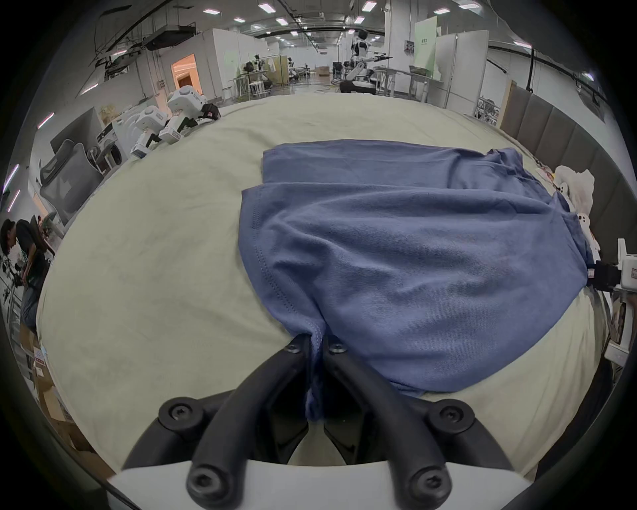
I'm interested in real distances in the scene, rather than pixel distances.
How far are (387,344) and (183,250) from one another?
172 mm

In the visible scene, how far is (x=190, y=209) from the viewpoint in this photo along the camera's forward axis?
173 mm

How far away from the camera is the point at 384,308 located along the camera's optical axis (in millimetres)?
101

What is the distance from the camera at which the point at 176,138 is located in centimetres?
39.4

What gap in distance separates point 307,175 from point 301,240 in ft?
0.303

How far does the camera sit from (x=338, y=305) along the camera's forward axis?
10.4 centimetres

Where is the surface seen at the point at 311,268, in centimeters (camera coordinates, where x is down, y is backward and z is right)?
(0.8, -11.6, -0.4)

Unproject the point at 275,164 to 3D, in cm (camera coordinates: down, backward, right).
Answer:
(-10.4, -19.5, -4.9)

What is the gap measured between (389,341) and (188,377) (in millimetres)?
123

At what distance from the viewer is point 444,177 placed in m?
0.179

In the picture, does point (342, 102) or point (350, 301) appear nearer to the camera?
point (350, 301)

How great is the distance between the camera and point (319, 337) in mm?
95

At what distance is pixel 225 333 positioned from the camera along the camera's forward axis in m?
0.100

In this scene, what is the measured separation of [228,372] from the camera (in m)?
0.086

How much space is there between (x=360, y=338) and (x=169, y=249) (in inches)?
6.99

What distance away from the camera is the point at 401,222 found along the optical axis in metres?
0.134

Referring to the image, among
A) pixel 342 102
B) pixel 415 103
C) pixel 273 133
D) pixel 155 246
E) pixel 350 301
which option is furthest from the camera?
pixel 415 103

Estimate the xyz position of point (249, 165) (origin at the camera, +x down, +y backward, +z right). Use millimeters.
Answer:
(-116, -215, -90)

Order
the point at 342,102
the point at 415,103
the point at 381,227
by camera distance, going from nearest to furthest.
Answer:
the point at 381,227 < the point at 342,102 < the point at 415,103

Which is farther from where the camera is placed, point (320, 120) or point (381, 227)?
point (320, 120)

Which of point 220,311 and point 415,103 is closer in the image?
point 220,311

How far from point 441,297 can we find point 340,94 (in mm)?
844

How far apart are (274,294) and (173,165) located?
36.5cm
